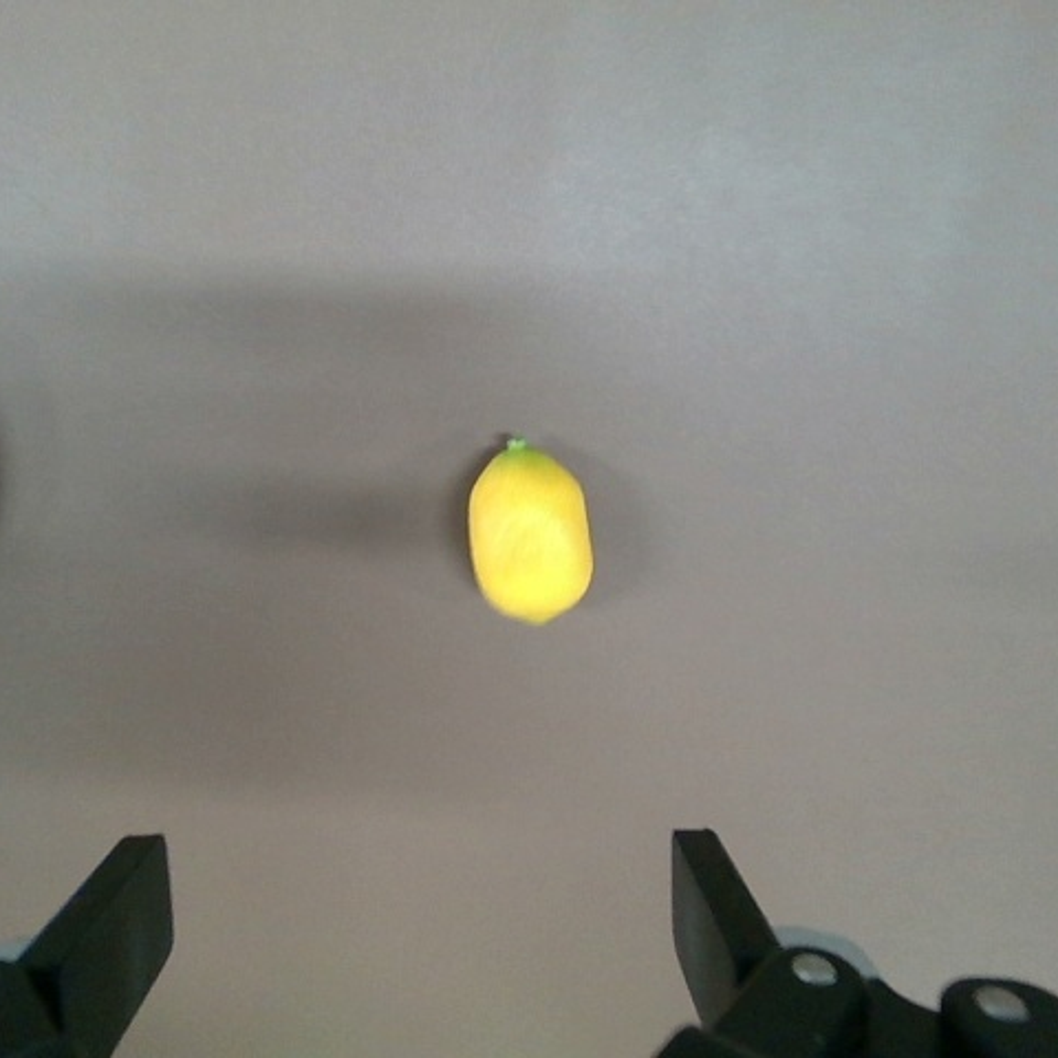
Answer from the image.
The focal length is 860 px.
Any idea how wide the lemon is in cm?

5.7 centimetres.

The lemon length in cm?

8.6 centimetres.

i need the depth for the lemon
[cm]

40.2 centimetres.

